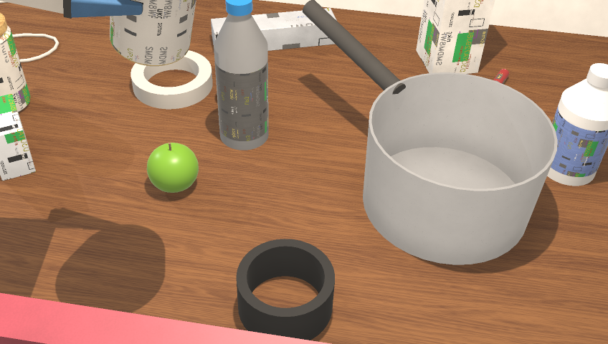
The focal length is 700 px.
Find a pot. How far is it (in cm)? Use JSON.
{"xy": [450, 150], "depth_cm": 89.1}
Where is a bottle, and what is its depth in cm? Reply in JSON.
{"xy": [241, 79], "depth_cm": 81.3}
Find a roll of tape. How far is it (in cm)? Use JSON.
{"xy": [173, 93], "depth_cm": 93.1}
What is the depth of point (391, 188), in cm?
72.9
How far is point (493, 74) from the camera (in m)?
1.025
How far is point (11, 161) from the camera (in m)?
0.822
